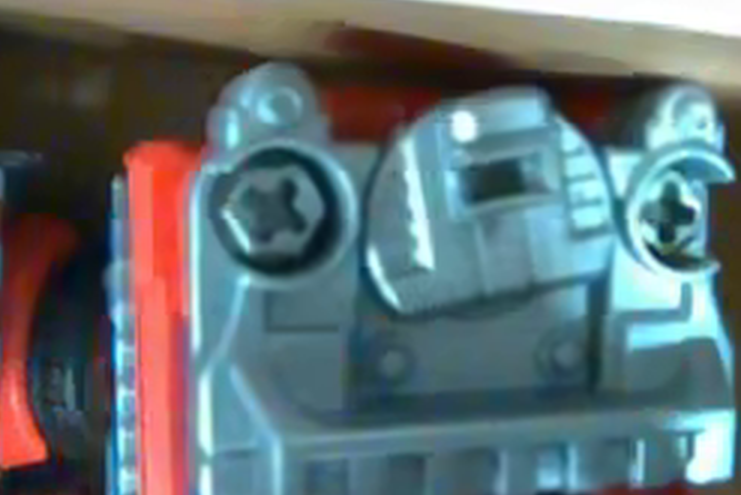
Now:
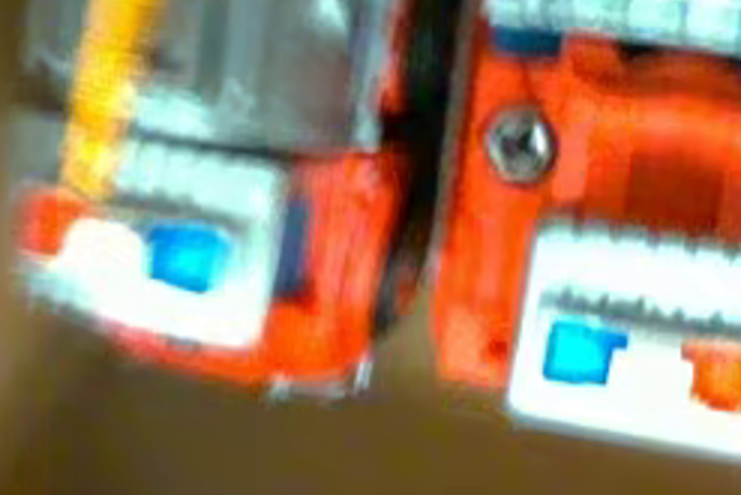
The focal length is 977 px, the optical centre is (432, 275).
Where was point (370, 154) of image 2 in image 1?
out of view
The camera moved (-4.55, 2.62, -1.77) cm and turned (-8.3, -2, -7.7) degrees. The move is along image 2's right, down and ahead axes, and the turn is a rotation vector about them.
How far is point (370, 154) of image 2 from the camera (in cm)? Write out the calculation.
Match in image 1: out of view, so can't triangulate
Depth ≈ 14.8 cm
